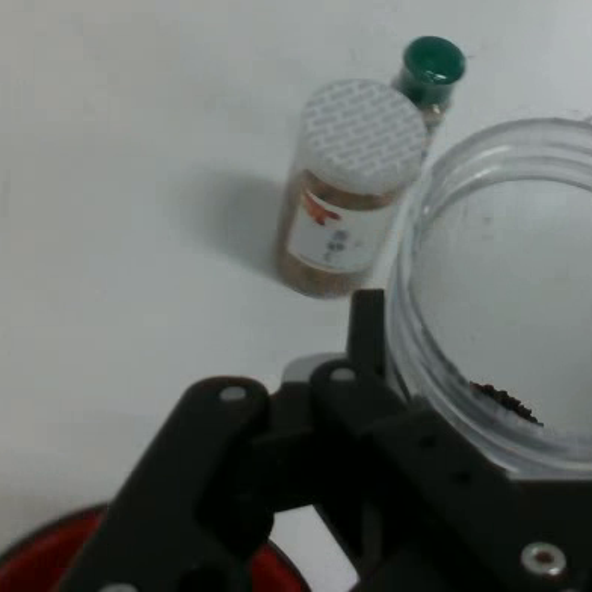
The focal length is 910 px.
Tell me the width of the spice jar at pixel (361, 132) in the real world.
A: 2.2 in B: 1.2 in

A

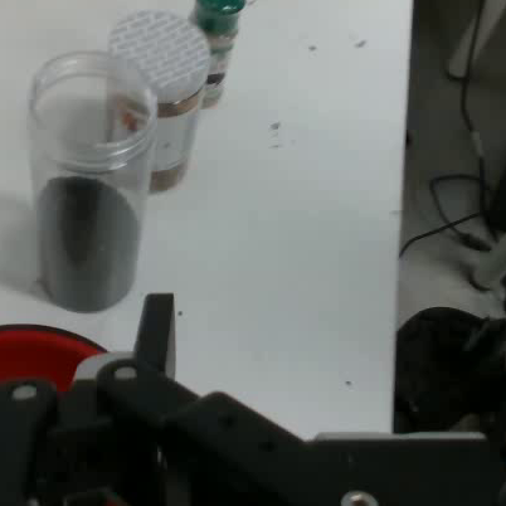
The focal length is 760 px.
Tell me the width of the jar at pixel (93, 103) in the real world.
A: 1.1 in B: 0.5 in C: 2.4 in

C

